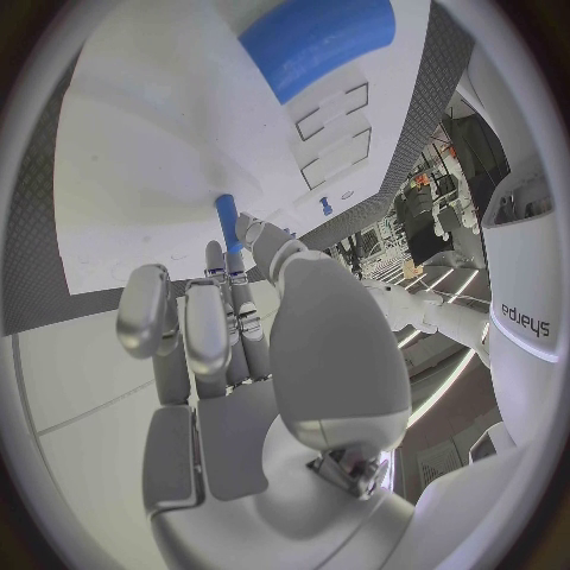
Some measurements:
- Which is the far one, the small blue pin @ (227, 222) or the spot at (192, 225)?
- The spot at (192, 225).
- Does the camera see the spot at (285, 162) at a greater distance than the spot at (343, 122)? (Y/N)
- Y.
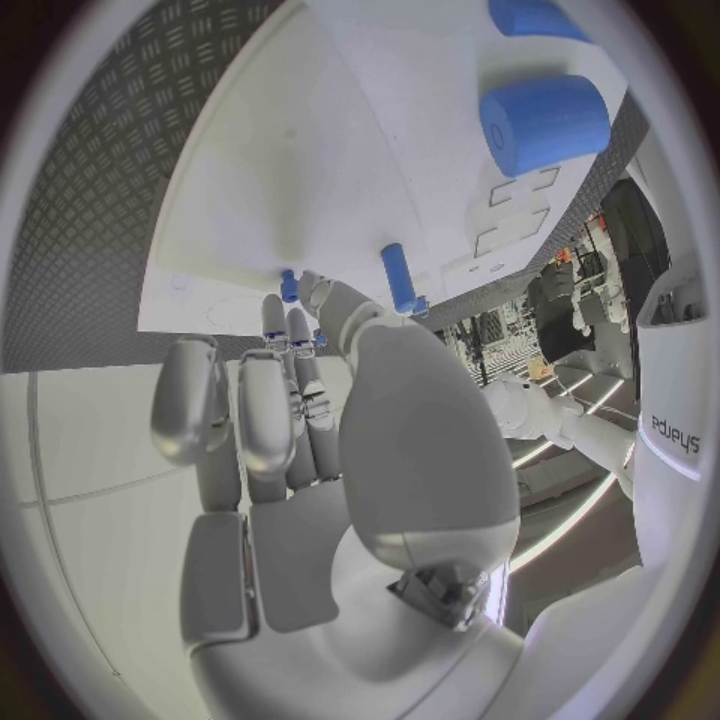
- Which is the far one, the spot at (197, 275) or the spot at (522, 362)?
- The spot at (522, 362).
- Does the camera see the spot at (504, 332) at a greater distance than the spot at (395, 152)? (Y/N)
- Y.
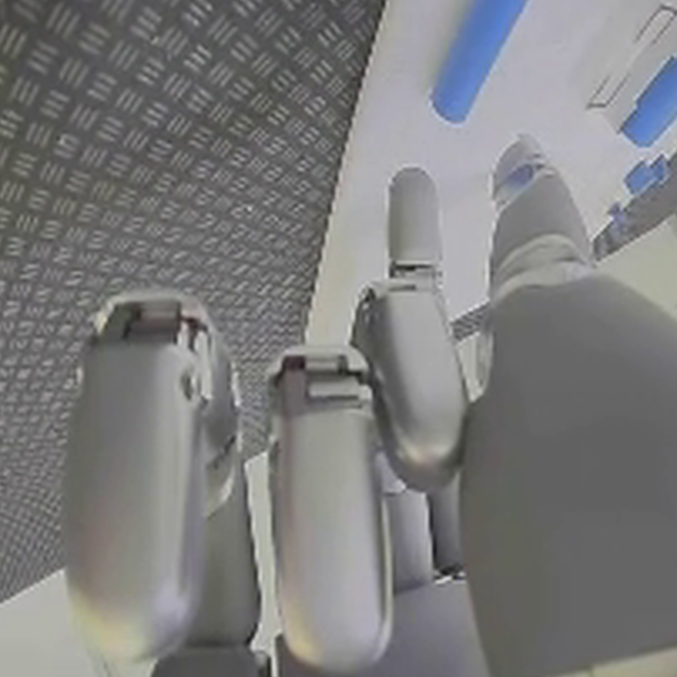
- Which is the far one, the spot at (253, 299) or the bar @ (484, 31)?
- The spot at (253, 299).
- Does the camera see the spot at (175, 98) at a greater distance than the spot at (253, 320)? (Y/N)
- N.
